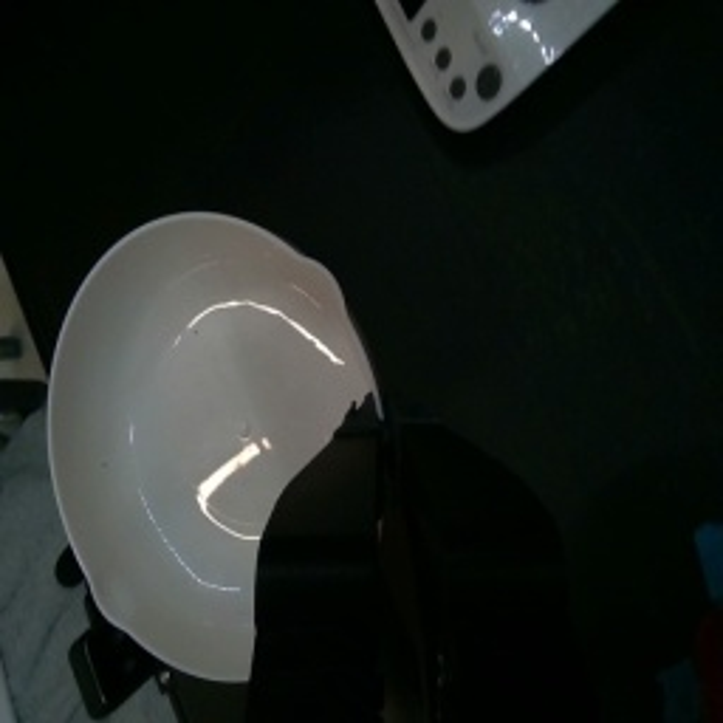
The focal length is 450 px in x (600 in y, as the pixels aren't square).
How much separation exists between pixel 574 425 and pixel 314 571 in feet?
0.69

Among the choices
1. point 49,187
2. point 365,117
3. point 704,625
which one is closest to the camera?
point 704,625

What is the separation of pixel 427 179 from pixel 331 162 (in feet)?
0.21

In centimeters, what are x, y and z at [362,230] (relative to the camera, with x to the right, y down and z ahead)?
(-0.1, -6.1, 27.9)

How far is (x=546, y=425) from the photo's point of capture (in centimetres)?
24.6

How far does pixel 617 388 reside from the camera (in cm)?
23.5

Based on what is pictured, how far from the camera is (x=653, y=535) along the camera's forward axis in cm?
22.9

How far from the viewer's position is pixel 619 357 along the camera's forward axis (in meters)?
0.23

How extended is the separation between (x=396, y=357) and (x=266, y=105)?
157mm

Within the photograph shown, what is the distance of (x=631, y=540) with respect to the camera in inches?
9.15

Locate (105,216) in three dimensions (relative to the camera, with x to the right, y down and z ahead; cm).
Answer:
(-20.3, -8.5, 34.7)

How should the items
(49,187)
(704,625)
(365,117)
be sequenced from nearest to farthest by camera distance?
(704,625), (365,117), (49,187)

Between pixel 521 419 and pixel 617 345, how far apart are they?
58mm

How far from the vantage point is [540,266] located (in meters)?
0.25

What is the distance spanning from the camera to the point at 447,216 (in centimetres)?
26.3

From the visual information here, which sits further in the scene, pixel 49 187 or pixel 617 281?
pixel 49 187

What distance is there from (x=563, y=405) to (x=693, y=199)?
101mm

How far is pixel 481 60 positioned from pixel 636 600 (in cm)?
23.7

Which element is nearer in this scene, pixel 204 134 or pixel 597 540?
pixel 597 540

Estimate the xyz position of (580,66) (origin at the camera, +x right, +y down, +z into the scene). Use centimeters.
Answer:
(11.8, -12.0, 24.0)

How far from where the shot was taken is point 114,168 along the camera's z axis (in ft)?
1.13

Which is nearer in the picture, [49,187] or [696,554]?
[696,554]

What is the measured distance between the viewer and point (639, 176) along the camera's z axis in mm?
231
